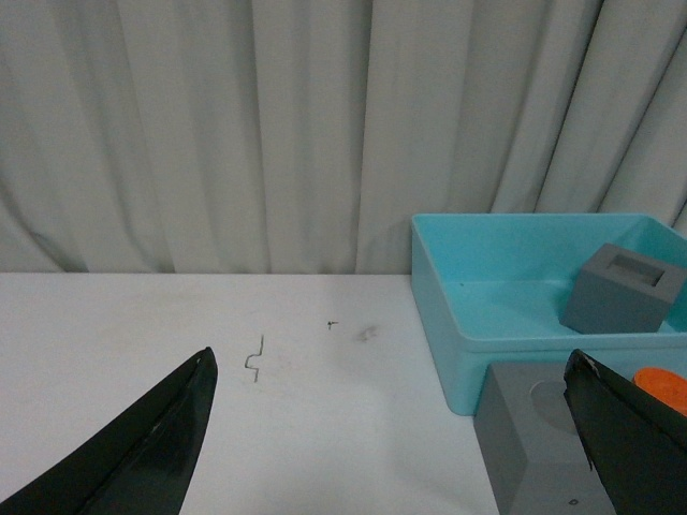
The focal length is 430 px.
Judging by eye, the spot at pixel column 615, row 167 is 520 millimeters from the camera.
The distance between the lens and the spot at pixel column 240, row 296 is 556 millimeters.
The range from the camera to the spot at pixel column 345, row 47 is 429 millimeters.
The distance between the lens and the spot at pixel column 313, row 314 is 524 millimeters.
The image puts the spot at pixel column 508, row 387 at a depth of 326 millimeters.
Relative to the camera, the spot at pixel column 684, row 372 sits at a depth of 374 millimeters.
